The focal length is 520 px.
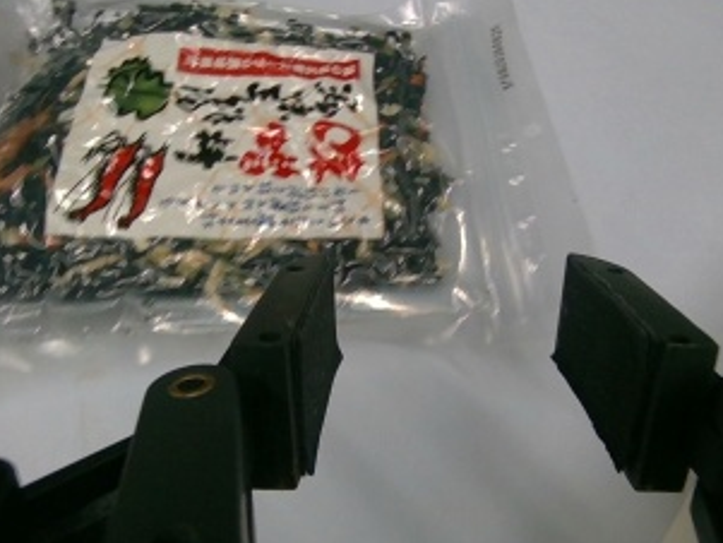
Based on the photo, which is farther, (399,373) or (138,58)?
(138,58)

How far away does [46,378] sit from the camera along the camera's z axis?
192mm

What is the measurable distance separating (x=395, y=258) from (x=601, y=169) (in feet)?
0.365

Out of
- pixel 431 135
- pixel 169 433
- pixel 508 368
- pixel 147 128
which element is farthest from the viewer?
pixel 431 135

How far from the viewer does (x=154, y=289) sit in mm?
182

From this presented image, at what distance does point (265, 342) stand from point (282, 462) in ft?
0.060

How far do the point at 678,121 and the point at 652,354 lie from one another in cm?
22.4

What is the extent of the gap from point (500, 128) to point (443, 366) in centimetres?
12.0

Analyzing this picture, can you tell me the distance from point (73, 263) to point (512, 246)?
0.162 meters

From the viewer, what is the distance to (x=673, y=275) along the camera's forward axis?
0.204 metres

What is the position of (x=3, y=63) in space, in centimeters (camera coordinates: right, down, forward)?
(-14.2, -8.3, 21.9)

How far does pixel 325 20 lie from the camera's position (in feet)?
0.858

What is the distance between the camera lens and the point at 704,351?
2.66 inches

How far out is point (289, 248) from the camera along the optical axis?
191 mm

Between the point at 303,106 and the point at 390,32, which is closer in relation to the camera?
the point at 303,106

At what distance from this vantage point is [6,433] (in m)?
0.183

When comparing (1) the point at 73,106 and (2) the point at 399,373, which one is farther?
(1) the point at 73,106

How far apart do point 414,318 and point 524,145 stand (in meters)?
0.102

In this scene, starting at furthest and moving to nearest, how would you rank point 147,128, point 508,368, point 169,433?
point 147,128 > point 508,368 > point 169,433

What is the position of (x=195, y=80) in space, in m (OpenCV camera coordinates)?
(-0.068, -0.079, 0.221)

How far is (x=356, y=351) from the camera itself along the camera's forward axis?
0.632 feet

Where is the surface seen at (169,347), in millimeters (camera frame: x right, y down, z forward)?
(-70, 28, 196)

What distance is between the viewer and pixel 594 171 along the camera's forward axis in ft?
0.753
